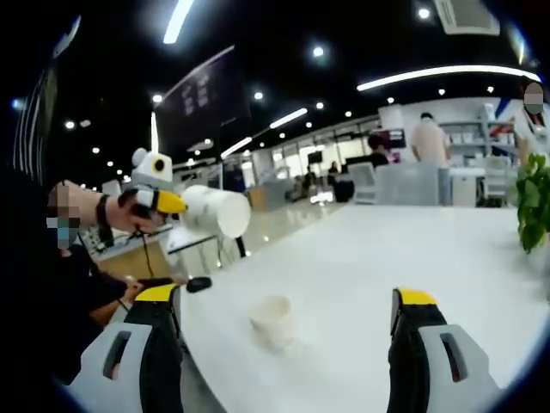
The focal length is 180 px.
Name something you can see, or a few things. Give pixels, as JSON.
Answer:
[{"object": "broad white tabletop", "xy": [447, 258]}]

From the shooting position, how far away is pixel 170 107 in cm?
66.6

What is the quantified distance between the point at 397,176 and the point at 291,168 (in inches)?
191.18

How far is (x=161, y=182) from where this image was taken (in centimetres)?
28.0

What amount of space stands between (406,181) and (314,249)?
2.511ft

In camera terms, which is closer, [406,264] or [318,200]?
[406,264]

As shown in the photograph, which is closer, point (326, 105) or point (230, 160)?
point (326, 105)

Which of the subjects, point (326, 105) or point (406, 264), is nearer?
point (406, 264)

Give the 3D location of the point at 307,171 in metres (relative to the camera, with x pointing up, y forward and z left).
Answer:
(1.212, 5.720, -0.740)

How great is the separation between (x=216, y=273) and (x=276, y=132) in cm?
555.0

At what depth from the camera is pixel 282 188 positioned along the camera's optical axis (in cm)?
570.9

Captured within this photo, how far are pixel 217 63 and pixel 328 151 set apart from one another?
5.679 meters

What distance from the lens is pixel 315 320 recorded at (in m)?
0.337

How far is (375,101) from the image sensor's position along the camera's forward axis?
12.946 ft

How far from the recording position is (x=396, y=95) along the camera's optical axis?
11.557ft

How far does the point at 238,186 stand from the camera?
555.0cm

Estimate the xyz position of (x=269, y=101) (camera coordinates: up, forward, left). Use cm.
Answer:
(260.1, 382.0, 35.1)

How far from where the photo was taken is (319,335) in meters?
0.294
